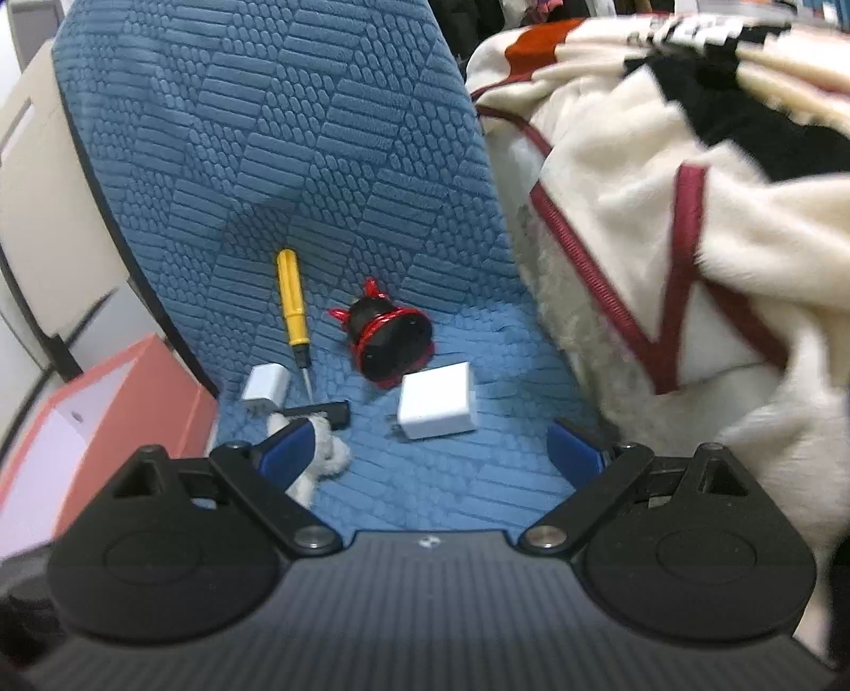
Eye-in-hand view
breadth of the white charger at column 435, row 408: 2.3 inches
